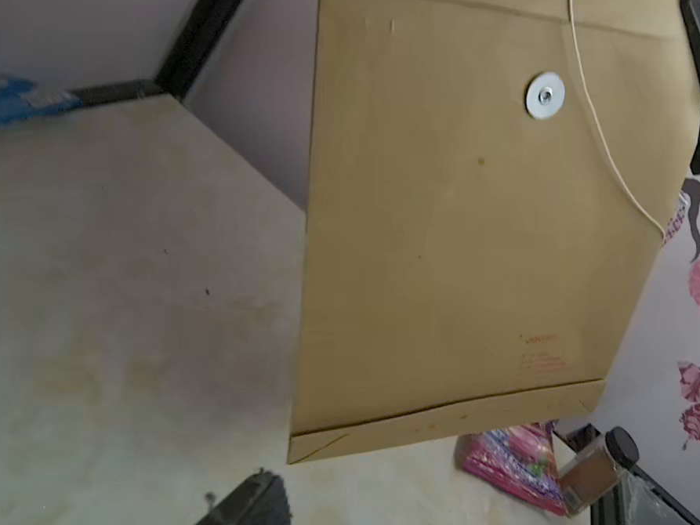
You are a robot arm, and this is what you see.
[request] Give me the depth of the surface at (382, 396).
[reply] 0.324 m.
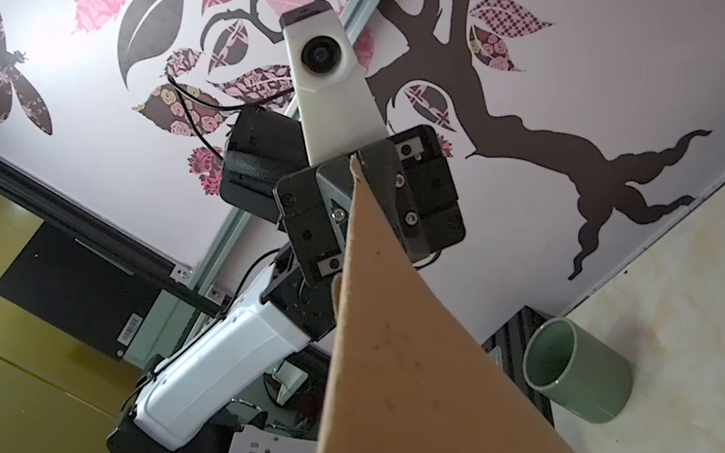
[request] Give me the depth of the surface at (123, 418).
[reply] 0.485 m.
